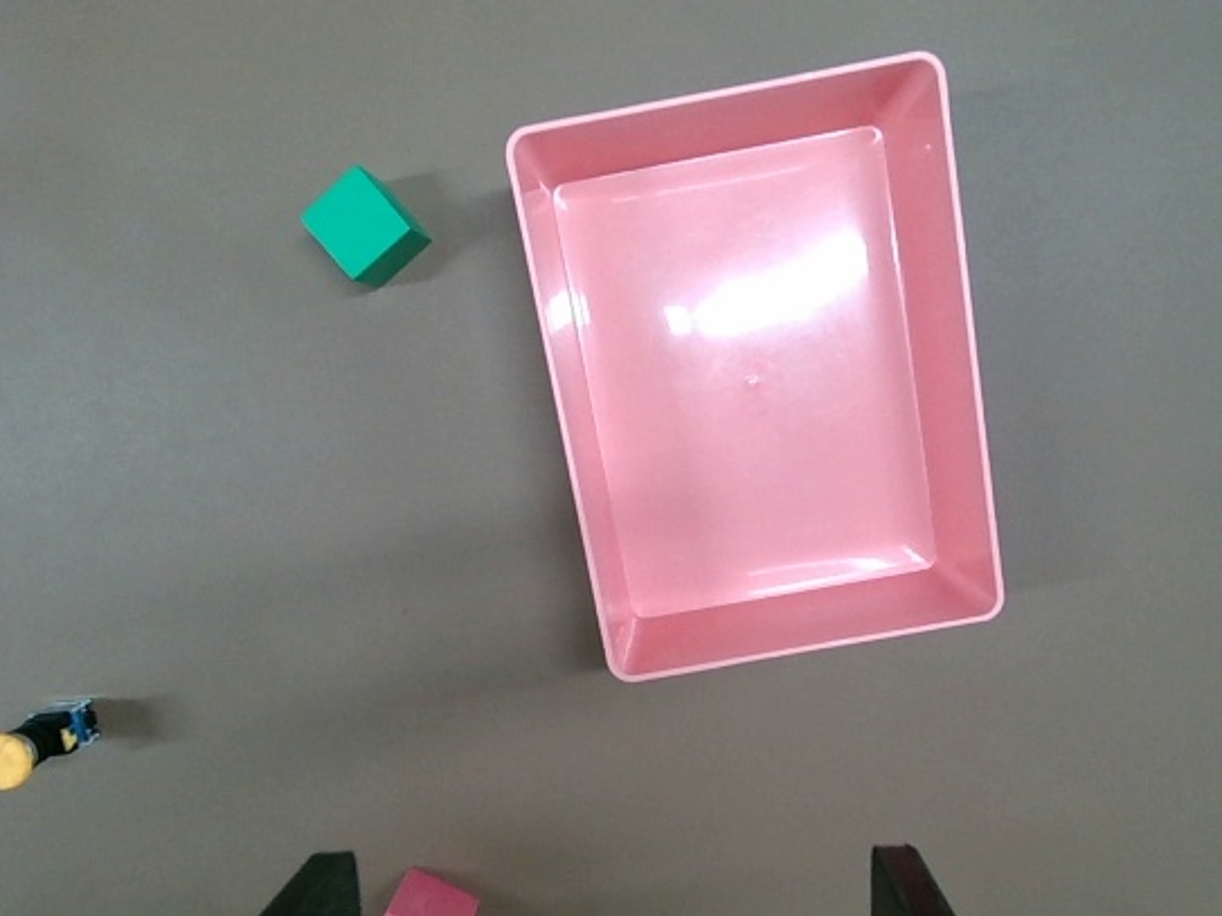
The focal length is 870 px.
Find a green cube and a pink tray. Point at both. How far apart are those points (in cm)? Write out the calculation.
Green cube: at (356, 219), depth ≈ 52.7 cm
Pink tray: at (750, 271), depth ≈ 57.8 cm
Gap across the image ≈ 24.5 cm
Depth gap = 57.8 − 52.7 = 5.1 cm
Distance = √(gap across the image² + depth gap²) = √(24.5² + 5.1²) = 25.0 cm
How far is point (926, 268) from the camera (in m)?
0.537
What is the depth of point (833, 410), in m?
0.596
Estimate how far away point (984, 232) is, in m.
0.574
